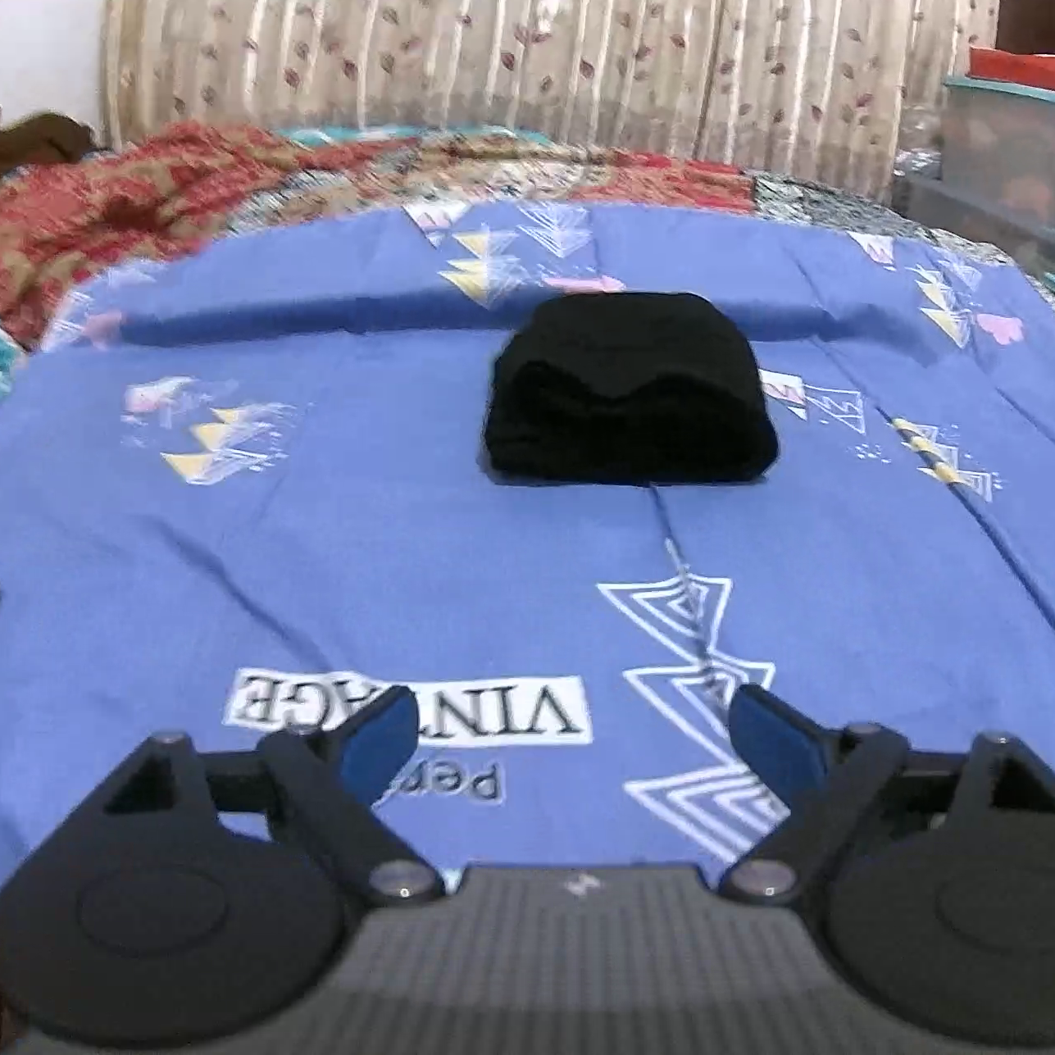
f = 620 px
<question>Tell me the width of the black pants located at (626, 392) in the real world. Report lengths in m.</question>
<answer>0.192 metres</answer>
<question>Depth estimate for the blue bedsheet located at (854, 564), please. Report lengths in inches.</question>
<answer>14.5 inches</answer>
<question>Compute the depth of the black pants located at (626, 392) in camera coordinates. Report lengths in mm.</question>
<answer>392 millimetres</answer>
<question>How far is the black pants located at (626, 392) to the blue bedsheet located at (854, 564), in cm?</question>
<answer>18.6 centimetres</answer>
